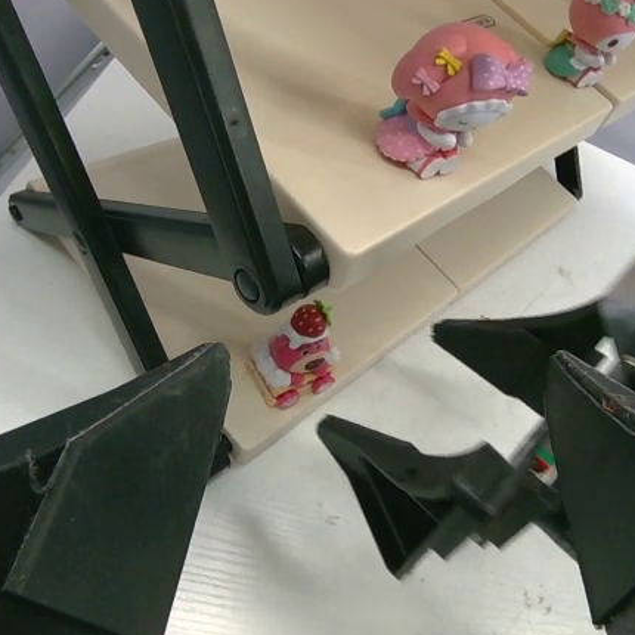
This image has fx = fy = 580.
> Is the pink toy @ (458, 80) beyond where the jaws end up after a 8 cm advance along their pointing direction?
yes
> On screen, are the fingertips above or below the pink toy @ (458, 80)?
In the photo, the fingertips are below the pink toy @ (458, 80).
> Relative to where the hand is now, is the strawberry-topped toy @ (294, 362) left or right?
Should be left.
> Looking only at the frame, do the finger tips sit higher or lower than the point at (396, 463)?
The finger tips are higher in the frame.
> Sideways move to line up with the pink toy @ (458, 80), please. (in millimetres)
That's 22 mm to the right.
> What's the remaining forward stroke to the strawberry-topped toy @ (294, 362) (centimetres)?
10.8 cm forward.
